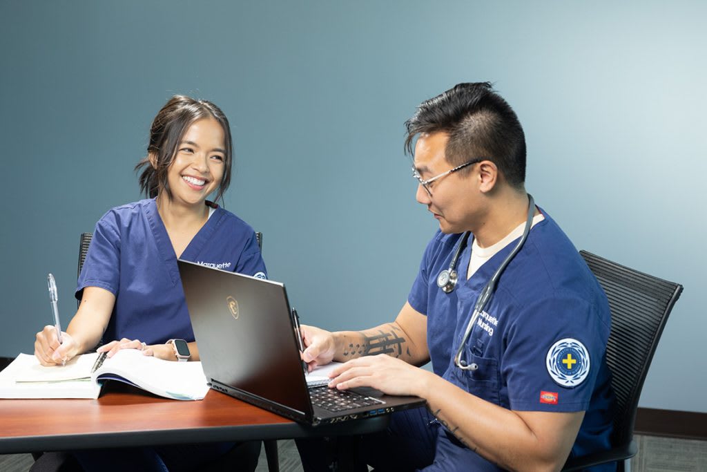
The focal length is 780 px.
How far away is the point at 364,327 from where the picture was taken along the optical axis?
3.42m

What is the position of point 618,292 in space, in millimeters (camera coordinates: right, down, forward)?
(568, 121, 1676)

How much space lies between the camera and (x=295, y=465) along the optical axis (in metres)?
2.85

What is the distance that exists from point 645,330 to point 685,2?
1898mm

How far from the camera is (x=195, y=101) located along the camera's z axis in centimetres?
215

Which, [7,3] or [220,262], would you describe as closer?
[220,262]

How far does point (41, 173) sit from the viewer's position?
142 inches

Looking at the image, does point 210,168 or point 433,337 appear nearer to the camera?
point 433,337

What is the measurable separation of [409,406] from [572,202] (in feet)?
6.65

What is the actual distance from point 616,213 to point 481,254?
1.68m

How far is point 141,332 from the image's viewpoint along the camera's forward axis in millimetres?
2049

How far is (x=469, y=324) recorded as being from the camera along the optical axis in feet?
5.00

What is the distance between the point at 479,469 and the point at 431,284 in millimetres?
465

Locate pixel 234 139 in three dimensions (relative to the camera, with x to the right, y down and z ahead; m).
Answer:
(-0.52, -0.42, 3.40)

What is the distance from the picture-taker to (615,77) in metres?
3.06

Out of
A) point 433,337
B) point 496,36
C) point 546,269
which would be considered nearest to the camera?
point 546,269

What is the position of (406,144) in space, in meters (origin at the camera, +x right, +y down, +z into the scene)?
(0.12, -0.20, 1.72)

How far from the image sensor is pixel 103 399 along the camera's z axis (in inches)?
55.0

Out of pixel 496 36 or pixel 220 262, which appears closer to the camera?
pixel 220 262

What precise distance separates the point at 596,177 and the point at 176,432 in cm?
233

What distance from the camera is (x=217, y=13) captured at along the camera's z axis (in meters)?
3.39

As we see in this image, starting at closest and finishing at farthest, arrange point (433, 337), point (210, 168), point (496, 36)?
point (433, 337)
point (210, 168)
point (496, 36)

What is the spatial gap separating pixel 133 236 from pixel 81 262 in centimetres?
30
